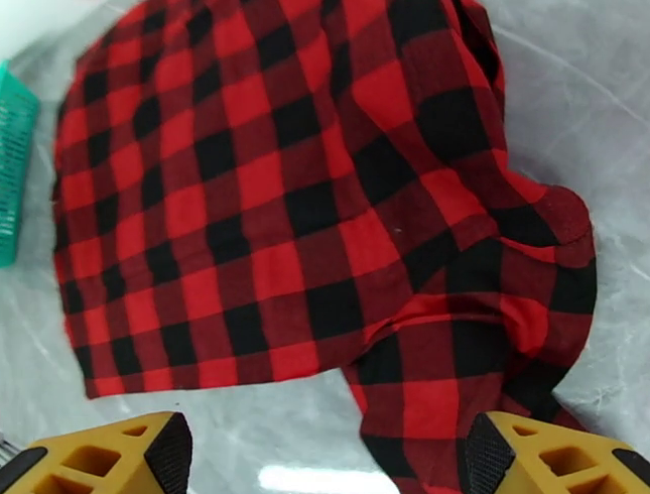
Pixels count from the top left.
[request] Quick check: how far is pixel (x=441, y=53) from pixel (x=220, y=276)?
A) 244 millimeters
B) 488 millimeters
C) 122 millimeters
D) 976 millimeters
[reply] A) 244 millimeters
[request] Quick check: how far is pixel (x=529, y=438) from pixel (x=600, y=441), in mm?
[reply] 16 millimeters
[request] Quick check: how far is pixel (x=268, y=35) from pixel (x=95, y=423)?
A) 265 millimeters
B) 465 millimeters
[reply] B) 465 millimeters
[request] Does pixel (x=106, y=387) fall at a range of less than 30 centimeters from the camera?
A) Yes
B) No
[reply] B) No
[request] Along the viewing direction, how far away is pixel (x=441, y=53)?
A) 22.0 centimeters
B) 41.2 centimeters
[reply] A) 22.0 centimeters
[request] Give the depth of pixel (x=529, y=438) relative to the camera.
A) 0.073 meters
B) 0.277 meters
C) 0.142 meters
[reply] A) 0.073 meters
